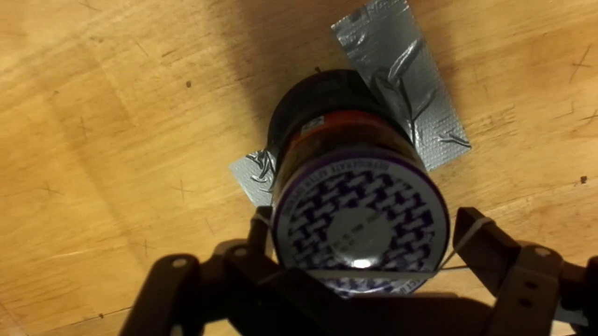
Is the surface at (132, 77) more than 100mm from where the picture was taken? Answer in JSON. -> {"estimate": true}
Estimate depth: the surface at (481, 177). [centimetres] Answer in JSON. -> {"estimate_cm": 26.4}
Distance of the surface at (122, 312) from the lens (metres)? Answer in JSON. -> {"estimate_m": 0.331}
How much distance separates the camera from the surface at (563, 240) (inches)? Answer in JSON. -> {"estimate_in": 11.0}
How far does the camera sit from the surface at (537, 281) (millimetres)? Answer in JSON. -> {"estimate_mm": 93}
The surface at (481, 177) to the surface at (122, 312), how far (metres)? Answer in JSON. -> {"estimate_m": 0.344}
